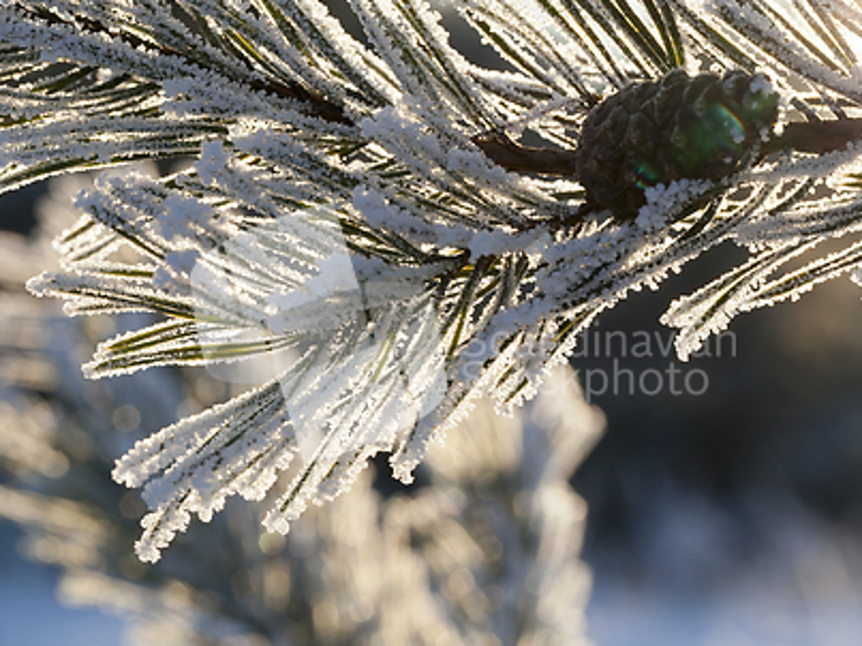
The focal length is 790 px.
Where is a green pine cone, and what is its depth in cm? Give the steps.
Location: (670, 135)
Edge pixels: (578, 174), (775, 93)
Size in the image = sqrt((775 - 578)**2 + (174 - 93)**2) = 213 px
True size ~ 4.3 cm
Depth = focal length * true size / size in the image = 790 * 4.3 / 213 = 15.9 cm
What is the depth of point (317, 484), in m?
0.162
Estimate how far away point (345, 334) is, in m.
0.155
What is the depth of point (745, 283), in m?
0.162
